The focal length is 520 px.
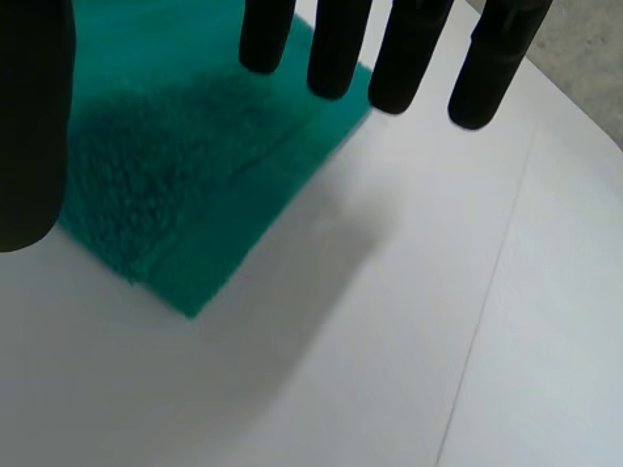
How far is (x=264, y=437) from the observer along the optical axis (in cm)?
13.7

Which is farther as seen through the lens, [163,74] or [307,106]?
[307,106]

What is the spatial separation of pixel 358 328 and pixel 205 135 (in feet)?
0.288

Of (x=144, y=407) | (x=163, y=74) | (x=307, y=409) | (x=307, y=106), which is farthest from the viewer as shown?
(x=307, y=106)

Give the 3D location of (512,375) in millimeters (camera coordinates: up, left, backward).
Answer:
(-57, -80, -216)

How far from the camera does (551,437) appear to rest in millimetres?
209

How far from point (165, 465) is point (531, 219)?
0.852 feet

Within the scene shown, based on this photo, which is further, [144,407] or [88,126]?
[88,126]

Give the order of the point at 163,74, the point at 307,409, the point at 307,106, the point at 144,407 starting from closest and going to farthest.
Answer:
1. the point at 144,407
2. the point at 307,409
3. the point at 163,74
4. the point at 307,106

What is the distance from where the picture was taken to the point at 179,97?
0.189m

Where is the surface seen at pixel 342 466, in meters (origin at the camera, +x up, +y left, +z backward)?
(-0.064, -0.008, -0.146)

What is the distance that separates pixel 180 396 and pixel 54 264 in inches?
1.83

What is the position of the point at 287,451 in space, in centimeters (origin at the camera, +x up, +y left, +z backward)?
(-5.8, 0.6, -13.9)

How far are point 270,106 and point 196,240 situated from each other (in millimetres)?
85

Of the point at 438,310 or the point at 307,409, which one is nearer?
the point at 307,409

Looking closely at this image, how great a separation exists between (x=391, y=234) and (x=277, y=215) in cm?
5.9

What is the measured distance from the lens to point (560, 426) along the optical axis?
216 mm

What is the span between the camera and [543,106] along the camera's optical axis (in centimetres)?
49.1

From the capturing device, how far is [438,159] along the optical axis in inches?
11.29

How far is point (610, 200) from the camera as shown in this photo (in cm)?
43.0

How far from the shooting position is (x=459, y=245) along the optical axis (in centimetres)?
24.8

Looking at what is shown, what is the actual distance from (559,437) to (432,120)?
178mm

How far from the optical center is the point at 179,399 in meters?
0.128
